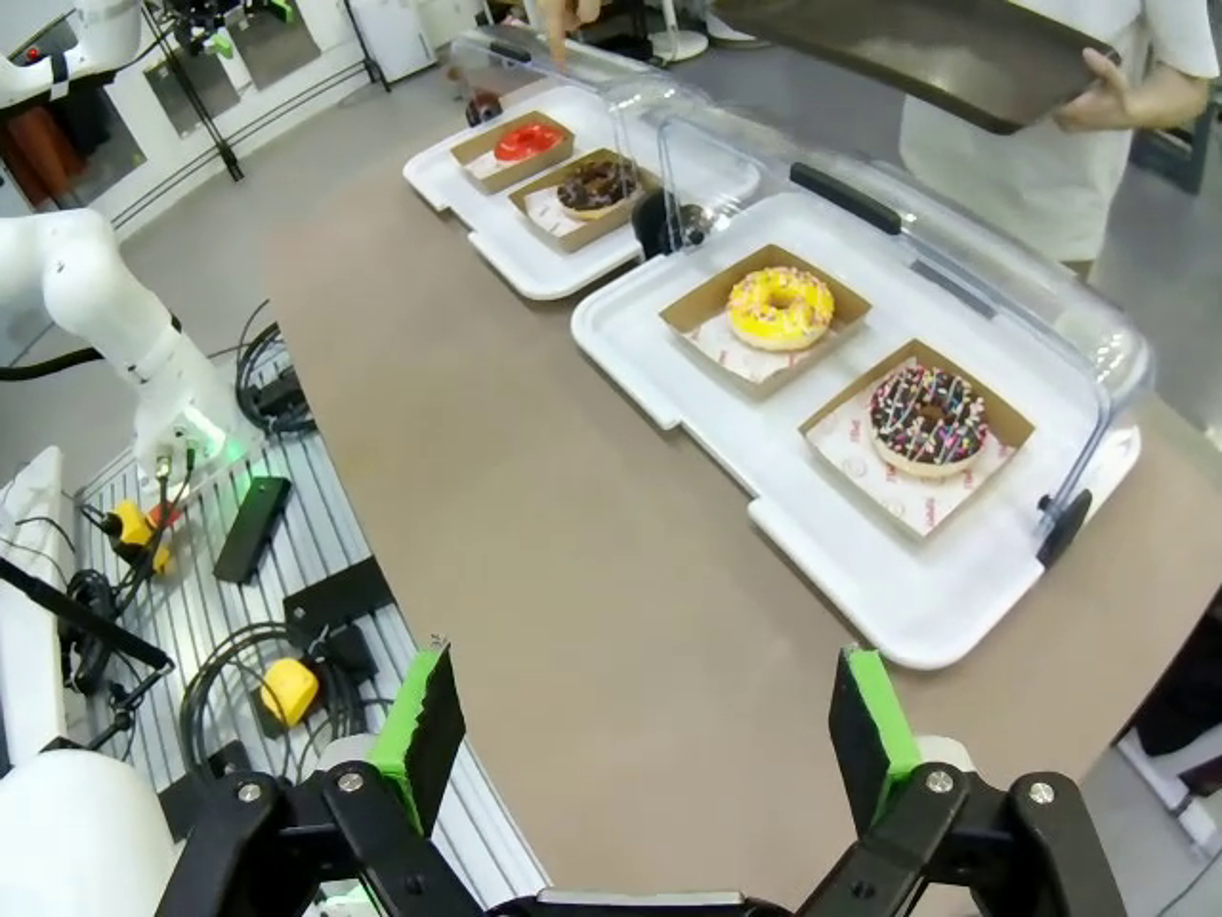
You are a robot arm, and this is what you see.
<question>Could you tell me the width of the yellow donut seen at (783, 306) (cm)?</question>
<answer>Somewhere near 9.2 cm.</answer>
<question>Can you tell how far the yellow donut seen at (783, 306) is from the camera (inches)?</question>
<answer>Estimated at 23.6 in.</answer>
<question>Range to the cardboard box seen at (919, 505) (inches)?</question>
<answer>Its depth is about 18.8 in.</answer>
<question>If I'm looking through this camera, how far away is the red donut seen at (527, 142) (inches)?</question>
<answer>I'd estimate 33.6 in.</answer>
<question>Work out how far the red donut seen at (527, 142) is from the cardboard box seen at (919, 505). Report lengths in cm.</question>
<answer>Approximately 68.8 cm.</answer>
